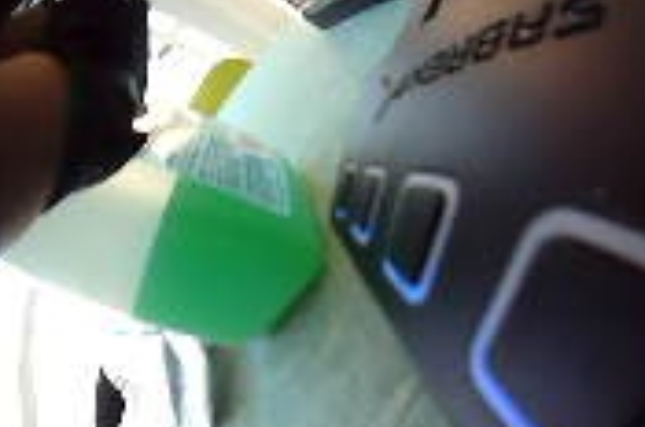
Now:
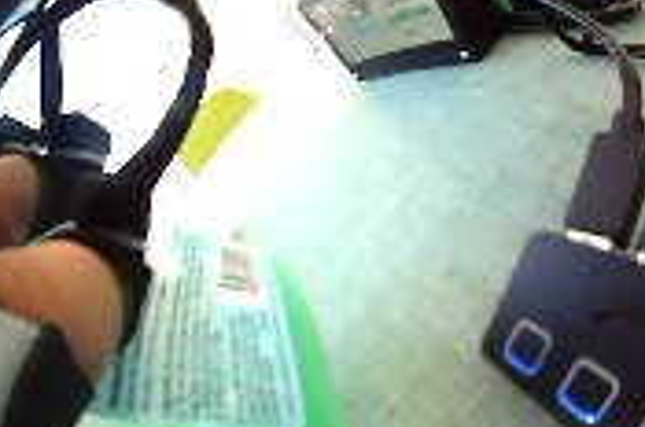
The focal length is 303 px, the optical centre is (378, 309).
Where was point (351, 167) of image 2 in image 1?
[297, 101]
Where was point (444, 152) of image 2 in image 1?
[362, 68]
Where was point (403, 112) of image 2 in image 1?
[348, 44]
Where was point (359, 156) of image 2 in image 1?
[304, 91]
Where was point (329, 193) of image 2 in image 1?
[279, 127]
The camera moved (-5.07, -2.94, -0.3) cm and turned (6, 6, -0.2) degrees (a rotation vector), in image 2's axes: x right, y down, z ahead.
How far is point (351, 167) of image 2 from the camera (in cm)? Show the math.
Match in image 1: (297, 101)
Lens distortion: too large to triangulate
Depth by eye ≈ 16.3 cm
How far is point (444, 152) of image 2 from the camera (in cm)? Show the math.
Match in image 1: (362, 68)
Lens distortion: too large to triangulate
Depth by eye ≈ 12.7 cm
